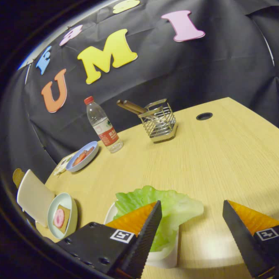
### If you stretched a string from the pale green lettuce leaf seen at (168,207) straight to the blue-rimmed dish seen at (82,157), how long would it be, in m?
It comes to 0.508 m.

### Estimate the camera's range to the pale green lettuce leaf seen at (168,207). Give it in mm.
About 148 mm from the camera.

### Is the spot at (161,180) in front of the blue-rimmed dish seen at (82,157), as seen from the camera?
yes

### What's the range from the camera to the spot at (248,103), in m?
Looks like 0.525 m.

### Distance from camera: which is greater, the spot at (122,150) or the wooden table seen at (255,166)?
Probably the spot at (122,150).

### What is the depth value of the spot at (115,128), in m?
About 0.839 m from the camera.

